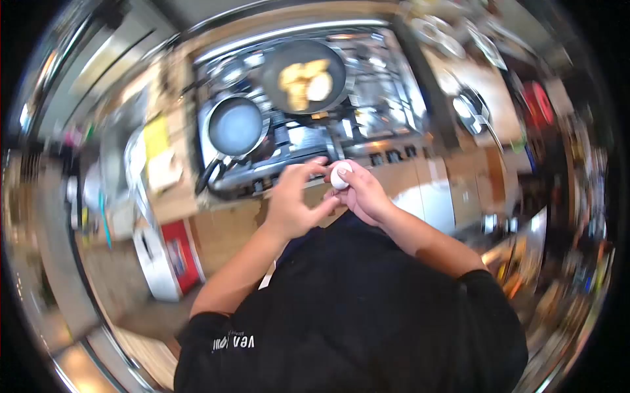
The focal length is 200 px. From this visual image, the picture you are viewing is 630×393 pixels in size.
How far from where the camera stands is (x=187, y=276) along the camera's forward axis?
4.059 feet

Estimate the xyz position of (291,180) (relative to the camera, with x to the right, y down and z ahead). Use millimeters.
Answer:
(-34, -27, 354)

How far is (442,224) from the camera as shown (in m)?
1.417

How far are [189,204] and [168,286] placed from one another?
3.121 ft

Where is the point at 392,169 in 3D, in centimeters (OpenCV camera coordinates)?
(60.5, -19.4, 141.2)

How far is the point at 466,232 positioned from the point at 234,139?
1.840m

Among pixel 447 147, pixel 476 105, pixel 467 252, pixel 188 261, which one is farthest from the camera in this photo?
pixel 188 261

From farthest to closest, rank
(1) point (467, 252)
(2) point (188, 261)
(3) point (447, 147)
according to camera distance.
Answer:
(2) point (188, 261), (3) point (447, 147), (1) point (467, 252)

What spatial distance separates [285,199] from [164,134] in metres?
0.535

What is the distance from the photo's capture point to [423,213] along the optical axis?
1435 mm

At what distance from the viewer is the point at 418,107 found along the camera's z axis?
597 millimetres

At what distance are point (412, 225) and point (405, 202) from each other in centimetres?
123.7

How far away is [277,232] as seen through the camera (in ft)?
1.194

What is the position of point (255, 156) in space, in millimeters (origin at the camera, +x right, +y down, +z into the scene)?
(-192, -135, 675)

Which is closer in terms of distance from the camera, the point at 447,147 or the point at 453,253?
the point at 453,253

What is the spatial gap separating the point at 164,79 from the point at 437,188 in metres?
1.845

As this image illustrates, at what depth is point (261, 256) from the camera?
0.368 metres

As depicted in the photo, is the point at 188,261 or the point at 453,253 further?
the point at 188,261

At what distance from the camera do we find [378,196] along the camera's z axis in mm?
352

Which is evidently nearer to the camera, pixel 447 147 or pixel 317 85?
pixel 317 85

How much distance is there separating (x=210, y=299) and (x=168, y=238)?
3.836 ft

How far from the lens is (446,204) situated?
4.625 ft

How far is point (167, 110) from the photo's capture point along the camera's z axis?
0.535 metres
